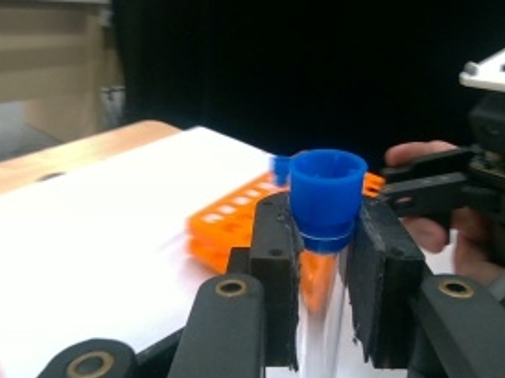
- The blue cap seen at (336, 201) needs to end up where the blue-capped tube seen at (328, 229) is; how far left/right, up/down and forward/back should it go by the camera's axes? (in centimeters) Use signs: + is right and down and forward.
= -0.1, 0.6, 0.3
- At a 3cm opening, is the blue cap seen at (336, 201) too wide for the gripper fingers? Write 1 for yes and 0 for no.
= 0
